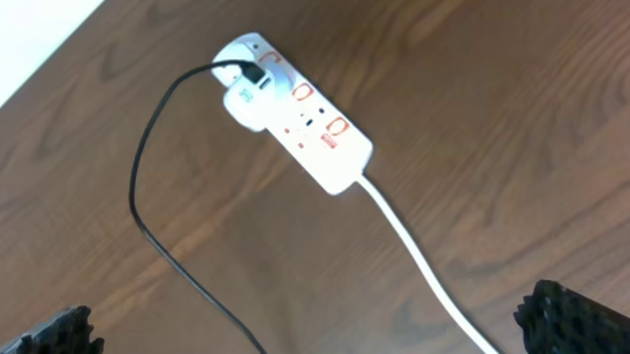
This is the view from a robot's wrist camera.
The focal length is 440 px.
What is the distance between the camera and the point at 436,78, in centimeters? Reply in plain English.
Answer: The distance between the lens and the point at 436,78 is 44.5 cm.
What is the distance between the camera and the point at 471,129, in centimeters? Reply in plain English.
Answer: The distance between the lens and the point at 471,129 is 42.9 cm.
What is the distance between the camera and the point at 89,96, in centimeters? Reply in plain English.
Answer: The distance between the lens and the point at 89,96 is 54.3 cm.
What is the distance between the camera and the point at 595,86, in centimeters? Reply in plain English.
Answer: The distance between the lens and the point at 595,86 is 41.0 cm.
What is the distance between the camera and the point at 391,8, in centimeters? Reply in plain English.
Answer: The distance between the lens and the point at 391,8 is 47.0 cm.
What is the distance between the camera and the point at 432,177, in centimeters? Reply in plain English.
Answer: The distance between the lens and the point at 432,177 is 42.9 cm.
